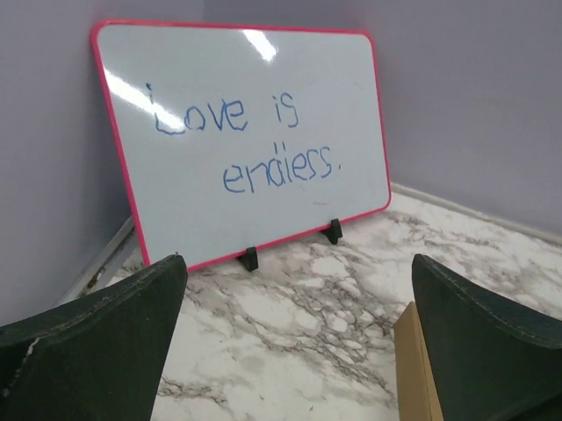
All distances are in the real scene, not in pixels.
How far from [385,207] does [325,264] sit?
17.1 cm

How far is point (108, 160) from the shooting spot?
51.1 centimetres

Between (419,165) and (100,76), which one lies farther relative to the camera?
(419,165)

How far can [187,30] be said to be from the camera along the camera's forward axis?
1.552 feet

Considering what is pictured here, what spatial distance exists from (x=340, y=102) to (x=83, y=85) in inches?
13.78

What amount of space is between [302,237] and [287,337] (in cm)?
18.0

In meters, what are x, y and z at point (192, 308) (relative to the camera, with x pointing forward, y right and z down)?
(0.477, -0.107, 0.121)

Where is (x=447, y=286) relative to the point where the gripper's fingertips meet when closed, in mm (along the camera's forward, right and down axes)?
(-42, 42, 2)

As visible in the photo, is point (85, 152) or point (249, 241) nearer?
point (85, 152)

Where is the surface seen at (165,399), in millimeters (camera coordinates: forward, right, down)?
(395, -117, 193)

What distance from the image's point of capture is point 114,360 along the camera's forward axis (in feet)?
0.327

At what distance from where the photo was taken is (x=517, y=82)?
605 mm

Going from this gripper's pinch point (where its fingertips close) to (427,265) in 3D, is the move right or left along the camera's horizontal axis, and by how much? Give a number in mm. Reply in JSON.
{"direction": "right", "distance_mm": 44}

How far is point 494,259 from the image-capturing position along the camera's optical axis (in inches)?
25.91

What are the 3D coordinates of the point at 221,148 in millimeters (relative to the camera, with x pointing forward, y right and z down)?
(506, -76, -80)

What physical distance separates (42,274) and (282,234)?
11.49 inches

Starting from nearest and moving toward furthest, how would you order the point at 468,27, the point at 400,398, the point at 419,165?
the point at 400,398 < the point at 468,27 < the point at 419,165

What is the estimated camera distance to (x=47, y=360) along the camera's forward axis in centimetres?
7.6

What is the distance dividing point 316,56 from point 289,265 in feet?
1.030

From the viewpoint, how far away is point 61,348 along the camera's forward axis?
0.080 meters

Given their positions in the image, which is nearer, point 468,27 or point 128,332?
point 128,332

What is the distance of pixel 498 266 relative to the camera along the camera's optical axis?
2.121ft

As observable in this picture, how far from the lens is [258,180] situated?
534 millimetres

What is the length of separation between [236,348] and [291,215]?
20.4cm

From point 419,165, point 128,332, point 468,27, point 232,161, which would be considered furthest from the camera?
point 419,165

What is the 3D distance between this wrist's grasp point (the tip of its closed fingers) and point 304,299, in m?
0.382

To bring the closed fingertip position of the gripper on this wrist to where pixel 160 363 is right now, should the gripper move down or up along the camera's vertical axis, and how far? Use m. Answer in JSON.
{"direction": "down", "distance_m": 0.030}
